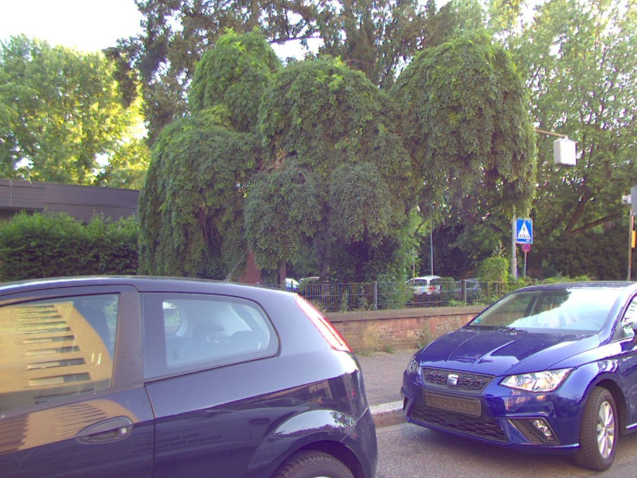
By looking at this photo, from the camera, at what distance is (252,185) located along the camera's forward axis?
30.4ft

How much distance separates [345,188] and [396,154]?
3.93ft

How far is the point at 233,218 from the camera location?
9.83 metres

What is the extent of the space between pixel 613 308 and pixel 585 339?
69 centimetres

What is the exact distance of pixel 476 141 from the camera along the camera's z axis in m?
9.02

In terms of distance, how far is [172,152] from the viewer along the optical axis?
9799mm

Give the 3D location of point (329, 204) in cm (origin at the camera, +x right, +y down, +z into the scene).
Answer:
(18, -56, 880)

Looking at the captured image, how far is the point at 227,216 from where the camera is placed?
9768 mm

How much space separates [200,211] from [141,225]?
131cm

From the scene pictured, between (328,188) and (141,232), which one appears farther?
(141,232)

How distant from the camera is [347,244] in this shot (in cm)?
1150

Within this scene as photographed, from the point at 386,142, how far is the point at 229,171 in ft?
9.72

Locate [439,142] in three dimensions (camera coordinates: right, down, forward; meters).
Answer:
(2.10, -1.61, 9.15)

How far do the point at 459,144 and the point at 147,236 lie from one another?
6315mm

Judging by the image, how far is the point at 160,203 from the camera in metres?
10.0

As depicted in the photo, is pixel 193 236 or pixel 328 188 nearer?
pixel 328 188

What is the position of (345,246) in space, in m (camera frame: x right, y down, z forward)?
(0.58, 0.15, 11.39)

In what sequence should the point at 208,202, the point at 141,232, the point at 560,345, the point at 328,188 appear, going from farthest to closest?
the point at 141,232 → the point at 208,202 → the point at 328,188 → the point at 560,345

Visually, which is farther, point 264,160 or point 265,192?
point 264,160

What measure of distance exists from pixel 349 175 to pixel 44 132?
40.9 m

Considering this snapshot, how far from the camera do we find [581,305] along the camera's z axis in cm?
673

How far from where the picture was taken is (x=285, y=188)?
8.92 metres

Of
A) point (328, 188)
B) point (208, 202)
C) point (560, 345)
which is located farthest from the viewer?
point (208, 202)
